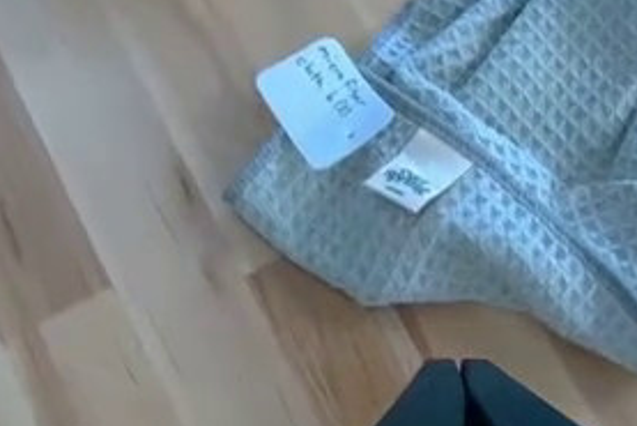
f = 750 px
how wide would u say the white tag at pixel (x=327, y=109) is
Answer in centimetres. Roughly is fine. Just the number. 3
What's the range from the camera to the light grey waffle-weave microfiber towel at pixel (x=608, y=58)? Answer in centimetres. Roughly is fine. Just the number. 29
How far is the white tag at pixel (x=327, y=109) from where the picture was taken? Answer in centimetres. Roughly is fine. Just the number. 28
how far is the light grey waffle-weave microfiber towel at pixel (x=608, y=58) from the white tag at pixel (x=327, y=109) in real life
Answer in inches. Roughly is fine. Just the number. 4
